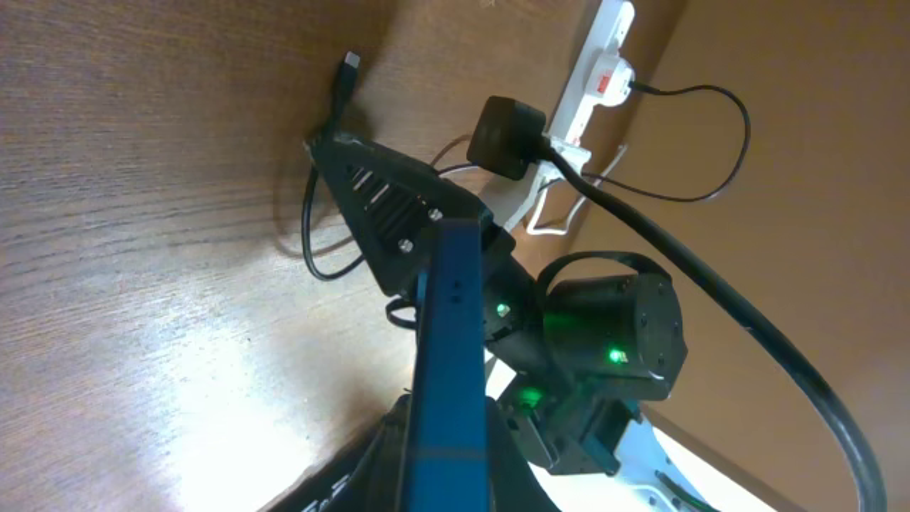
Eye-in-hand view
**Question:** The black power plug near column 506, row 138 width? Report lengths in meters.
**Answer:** 0.038 metres

